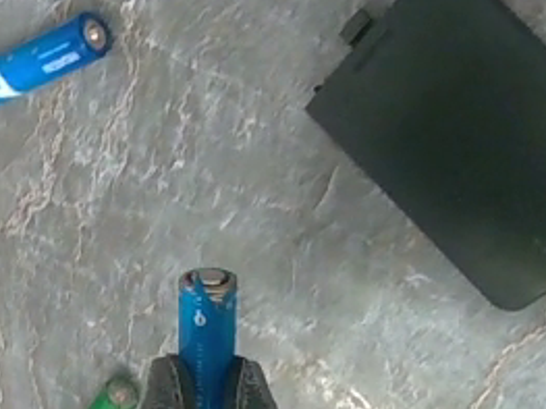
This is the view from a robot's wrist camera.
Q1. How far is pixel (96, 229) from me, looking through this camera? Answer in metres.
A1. 0.200 m

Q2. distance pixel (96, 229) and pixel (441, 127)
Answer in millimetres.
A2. 92 mm

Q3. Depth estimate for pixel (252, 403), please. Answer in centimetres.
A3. 12.2 cm

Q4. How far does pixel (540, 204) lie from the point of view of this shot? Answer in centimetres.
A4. 14.4 cm

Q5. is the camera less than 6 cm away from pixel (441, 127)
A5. No

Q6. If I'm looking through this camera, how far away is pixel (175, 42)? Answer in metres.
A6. 0.173 m

